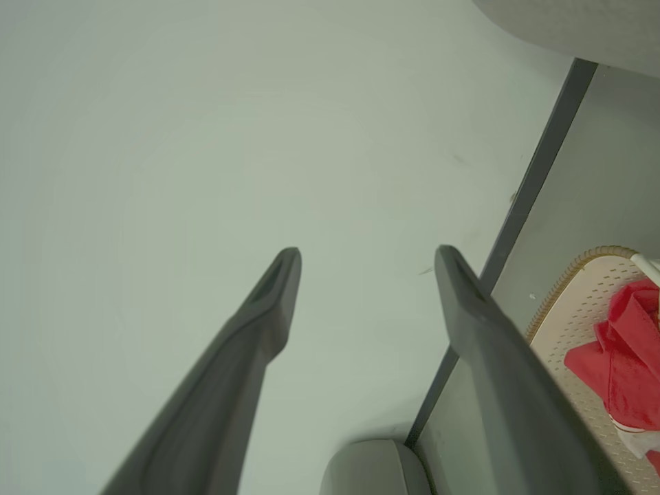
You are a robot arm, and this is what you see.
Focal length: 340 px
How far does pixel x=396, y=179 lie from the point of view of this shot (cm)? 58.0
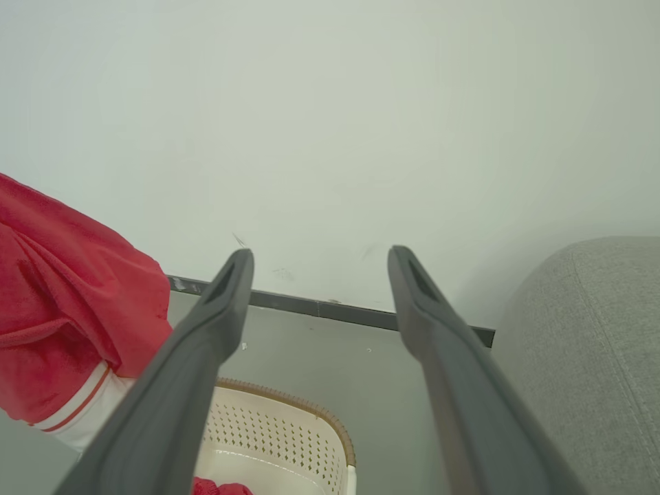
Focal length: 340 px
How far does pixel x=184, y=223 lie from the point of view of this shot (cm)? 69.2
